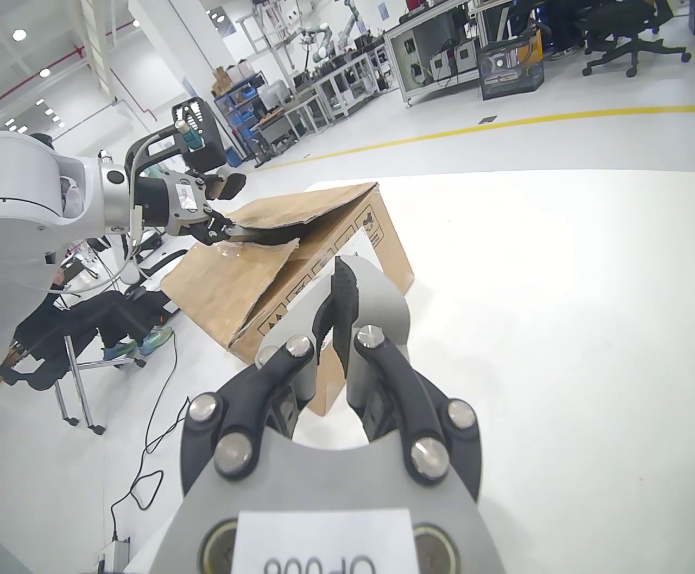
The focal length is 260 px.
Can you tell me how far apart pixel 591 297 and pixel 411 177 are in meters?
0.468

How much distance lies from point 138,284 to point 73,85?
5.839 metres

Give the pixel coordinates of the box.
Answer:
[228, 283]

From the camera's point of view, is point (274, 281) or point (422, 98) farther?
point (422, 98)

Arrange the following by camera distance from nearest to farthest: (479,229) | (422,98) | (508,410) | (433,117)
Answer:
(508,410)
(479,229)
(433,117)
(422,98)

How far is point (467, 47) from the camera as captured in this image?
8.360 feet

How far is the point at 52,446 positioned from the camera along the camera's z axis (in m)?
1.638

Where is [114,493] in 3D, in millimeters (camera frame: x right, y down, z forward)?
(-1027, 1016, 1147)

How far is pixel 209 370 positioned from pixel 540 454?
161.0 centimetres

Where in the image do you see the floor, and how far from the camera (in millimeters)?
(123, 438), 1396 millimeters

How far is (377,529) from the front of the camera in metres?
0.050

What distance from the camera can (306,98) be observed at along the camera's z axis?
194.57 inches

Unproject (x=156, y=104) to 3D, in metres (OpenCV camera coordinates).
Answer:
(-3.925, -3.893, 5.579)

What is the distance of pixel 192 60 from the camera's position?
4.725 metres

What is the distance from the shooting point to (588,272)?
0.888 feet

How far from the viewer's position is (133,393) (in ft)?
5.434

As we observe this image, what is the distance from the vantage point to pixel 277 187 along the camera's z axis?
3668 millimetres

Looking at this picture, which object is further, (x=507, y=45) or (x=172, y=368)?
(x=507, y=45)

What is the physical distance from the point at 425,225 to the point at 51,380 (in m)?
2.168
